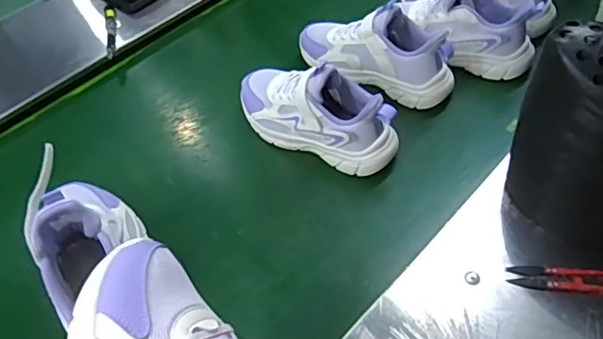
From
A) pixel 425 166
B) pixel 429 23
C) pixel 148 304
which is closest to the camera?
pixel 148 304

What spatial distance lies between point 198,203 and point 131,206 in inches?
3.18

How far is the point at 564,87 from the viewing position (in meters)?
0.425

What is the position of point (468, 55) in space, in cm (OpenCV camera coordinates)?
(22.8, -15.5, 69.1)

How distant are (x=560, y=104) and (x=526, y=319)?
19.7cm

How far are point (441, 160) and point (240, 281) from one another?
276 mm

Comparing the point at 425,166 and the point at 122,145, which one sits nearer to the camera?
the point at 425,166

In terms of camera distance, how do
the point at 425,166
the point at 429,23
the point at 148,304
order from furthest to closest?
1. the point at 429,23
2. the point at 425,166
3. the point at 148,304

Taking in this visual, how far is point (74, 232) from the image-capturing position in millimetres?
526

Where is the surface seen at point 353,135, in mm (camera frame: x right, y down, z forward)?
(59, -39, 588)

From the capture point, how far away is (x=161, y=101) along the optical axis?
0.778 m

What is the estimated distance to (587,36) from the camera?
41.4 centimetres

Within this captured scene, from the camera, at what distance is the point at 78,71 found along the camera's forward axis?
78.4 centimetres

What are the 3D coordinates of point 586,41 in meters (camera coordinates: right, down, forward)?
(0.236, -0.106, 0.413)

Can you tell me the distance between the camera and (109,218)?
1.886ft

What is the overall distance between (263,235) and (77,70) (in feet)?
1.320

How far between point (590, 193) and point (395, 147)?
0.233 metres

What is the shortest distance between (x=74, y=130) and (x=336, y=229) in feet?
1.307

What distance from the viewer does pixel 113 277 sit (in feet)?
1.162

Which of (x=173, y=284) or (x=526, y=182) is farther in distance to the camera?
(x=526, y=182)

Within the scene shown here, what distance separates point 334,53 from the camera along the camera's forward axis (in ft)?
2.337

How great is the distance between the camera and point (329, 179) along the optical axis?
2.082 feet

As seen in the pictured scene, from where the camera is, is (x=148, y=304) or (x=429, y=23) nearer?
(x=148, y=304)
